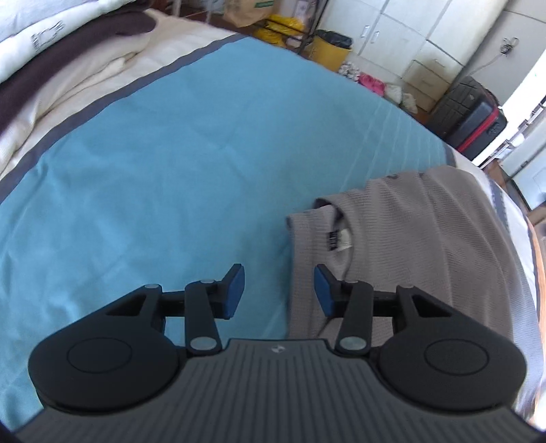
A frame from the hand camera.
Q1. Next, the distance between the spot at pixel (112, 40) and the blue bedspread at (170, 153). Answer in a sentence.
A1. The Euclidean distance from the spot at pixel (112, 40) to the blue bedspread at (170, 153) measures 8.8 inches.

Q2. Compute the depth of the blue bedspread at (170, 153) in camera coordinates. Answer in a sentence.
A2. The photo places the blue bedspread at (170, 153) at a depth of 9.7 inches.

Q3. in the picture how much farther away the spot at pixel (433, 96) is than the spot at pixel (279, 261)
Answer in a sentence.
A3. Along the optical axis, the spot at pixel (433, 96) lies beyond the spot at pixel (279, 261) by 48.1 inches.

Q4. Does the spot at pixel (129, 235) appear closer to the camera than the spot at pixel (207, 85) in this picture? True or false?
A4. True.

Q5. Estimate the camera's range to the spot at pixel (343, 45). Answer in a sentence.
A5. From where the picture was taken, the spot at pixel (343, 45) is about 44.1 inches away.

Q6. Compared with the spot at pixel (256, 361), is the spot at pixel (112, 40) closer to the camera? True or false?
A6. False.

